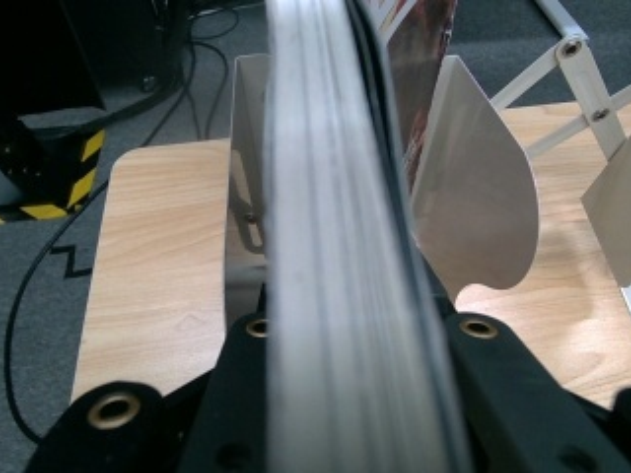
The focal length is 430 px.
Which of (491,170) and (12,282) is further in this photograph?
(12,282)

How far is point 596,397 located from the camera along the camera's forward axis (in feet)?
0.87

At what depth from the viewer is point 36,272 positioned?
3.389 ft

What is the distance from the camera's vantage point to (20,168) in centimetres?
116.9

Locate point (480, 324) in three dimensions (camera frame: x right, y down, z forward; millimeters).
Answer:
(31, 16, 81)

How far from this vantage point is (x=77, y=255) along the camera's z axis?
1.06 metres

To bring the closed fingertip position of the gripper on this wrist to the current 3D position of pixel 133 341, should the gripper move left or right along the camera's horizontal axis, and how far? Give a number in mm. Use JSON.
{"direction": "left", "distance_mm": 132}

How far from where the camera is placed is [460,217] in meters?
0.23

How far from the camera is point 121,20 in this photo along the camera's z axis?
1.22m

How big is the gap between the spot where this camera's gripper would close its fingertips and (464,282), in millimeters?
154

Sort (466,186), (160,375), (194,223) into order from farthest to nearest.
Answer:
(194,223), (160,375), (466,186)

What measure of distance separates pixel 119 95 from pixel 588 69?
1449 mm

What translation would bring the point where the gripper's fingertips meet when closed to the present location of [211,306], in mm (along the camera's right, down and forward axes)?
(-80, 42, 190)

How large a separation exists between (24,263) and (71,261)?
12.2cm

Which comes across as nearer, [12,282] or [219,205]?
[219,205]

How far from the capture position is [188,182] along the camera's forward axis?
0.37 metres

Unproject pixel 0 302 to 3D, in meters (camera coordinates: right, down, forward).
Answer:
(-0.749, 0.157, 0.991)

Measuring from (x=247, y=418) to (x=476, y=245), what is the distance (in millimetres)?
189

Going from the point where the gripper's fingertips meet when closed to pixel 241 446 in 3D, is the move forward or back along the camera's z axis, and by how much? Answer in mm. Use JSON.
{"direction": "back", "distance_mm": 61}

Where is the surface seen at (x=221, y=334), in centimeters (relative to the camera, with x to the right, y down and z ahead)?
(-6.5, 6.7, 29.2)

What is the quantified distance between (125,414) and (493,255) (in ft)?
0.61

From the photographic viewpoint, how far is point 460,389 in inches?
2.68

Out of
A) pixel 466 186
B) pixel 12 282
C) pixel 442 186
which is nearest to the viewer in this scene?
pixel 466 186

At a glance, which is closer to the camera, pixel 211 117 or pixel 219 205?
pixel 219 205

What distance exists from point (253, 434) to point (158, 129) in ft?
4.52

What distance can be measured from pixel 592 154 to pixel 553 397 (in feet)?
1.26

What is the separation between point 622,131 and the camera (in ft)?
0.88
